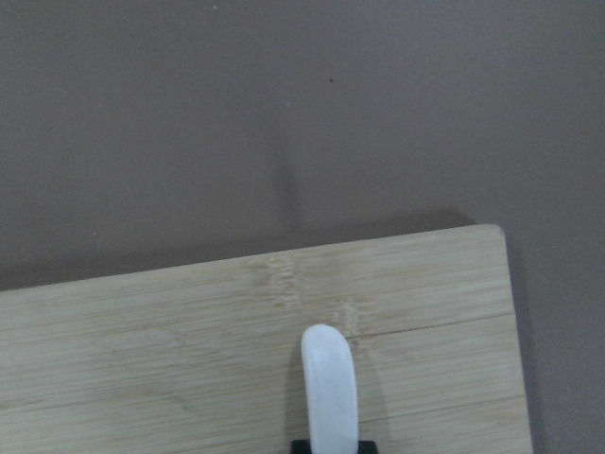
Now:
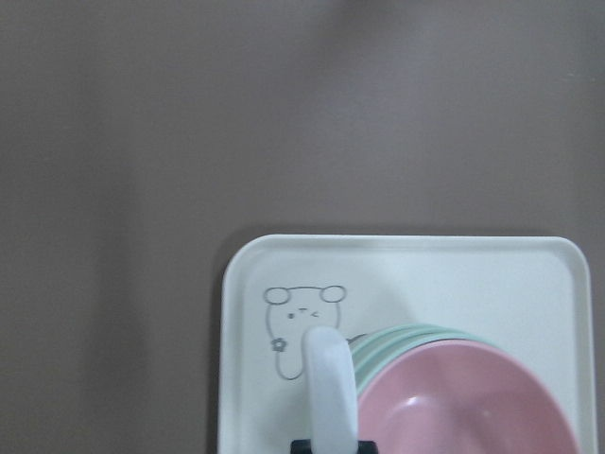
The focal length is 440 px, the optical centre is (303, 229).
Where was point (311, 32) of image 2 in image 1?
out of view
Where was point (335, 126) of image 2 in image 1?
out of view
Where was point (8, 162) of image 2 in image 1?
out of view
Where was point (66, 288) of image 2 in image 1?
out of view
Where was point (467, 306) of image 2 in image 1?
out of view
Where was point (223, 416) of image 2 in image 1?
out of view
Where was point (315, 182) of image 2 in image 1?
out of view
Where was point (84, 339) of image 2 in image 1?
out of view
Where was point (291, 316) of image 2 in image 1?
out of view
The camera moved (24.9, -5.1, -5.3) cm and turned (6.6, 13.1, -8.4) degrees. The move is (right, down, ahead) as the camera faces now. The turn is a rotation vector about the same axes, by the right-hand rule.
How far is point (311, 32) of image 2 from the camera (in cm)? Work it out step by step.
Match in image 1: out of view, so can't triangulate
Estimated depth ≈ 33.4 cm
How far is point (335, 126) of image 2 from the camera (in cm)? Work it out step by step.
Match in image 1: out of view, so can't triangulate
Estimated depth ≈ 33.2 cm
